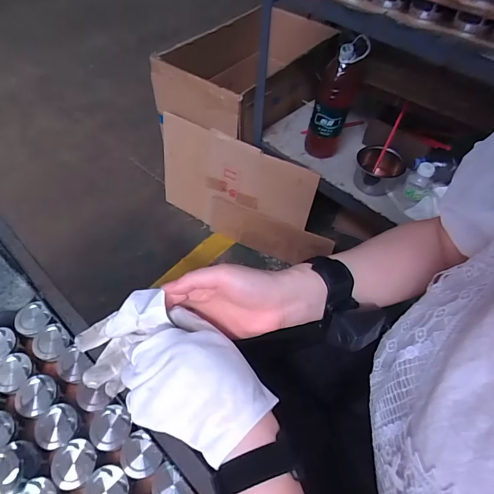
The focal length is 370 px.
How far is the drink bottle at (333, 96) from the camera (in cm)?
105.6
